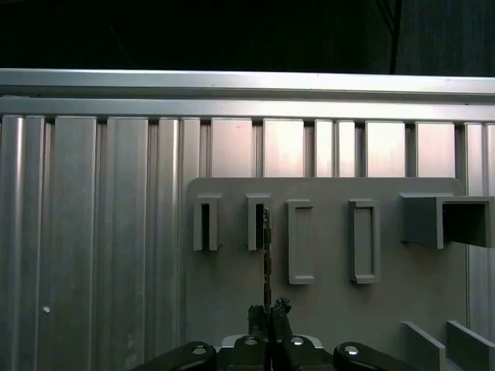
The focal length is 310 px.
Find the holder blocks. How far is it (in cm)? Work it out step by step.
Location: (255, 224)
Edge pixels: (258, 193), (260, 243)
Span in the image = √((260 − 258)² + (243 − 193)²) = 50 px
True span ≈ 3.6 cm
Depth = focal length × true span ÷ span in the image = 310 × 3.6 ÷ 50 = 22.3 cm
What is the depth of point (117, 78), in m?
0.229
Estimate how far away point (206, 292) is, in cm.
22.2
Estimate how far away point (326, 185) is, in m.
0.225
